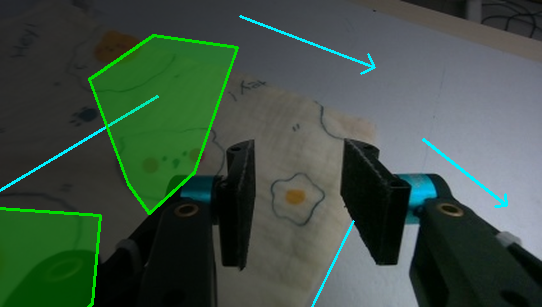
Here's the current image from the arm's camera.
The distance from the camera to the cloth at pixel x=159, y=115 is 174 mm.
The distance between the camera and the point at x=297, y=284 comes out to 125 mm.
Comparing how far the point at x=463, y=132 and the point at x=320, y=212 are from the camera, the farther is the point at x=463, y=132.
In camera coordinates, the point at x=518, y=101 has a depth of 197 mm.
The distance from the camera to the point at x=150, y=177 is 150 mm.
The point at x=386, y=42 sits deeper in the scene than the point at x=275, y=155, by 66 mm.
